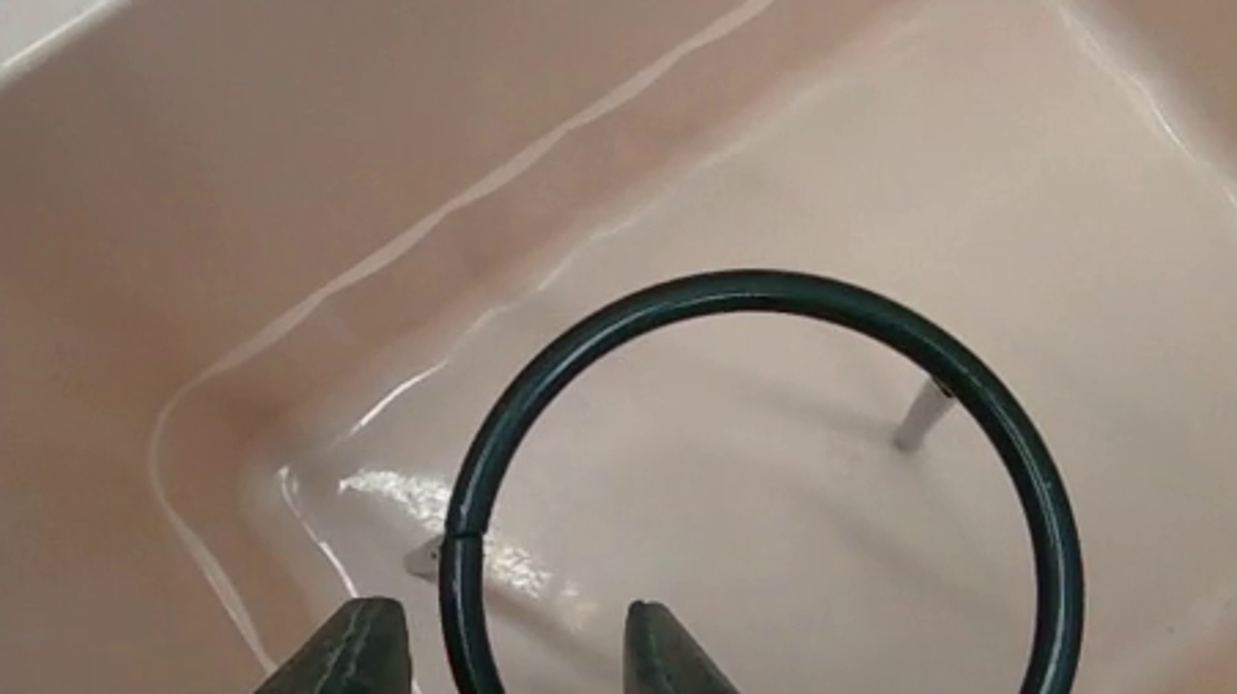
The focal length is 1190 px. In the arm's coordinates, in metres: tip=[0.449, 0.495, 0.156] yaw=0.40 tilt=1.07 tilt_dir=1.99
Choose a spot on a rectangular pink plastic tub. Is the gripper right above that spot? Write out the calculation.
Rectangular pink plastic tub: pixel (1213, 94)
Going straight down, the gripper lands at: (553, 667)
Offset right in the image ≈ 0.156 m
Offset up in the image ≈ 0.130 m
Image right, in the arm's axes = (cos(yaw), sin(yaw)) = (cos(0.40), sin(0.40)) = (0.921, 0.389)
Image up, in the arm's axes = (-sin(yaw), cos(yaw)) = (-0.389, 0.921)
Move = offset right × image right + offset up × image up = 0.156 × (0.921, 0.389) + 0.130 × (-0.389, 0.921) = (0.093, 0.180) m
New position = tip + move = (0.449, 0.495) + (0.093, 0.180) = (0.542, 0.675) m
Length of the move = √(0.093² + 0.180²) = 0.203 m
Lined up (within 0.02 m)? 0.203 ≥ 0.02, so no
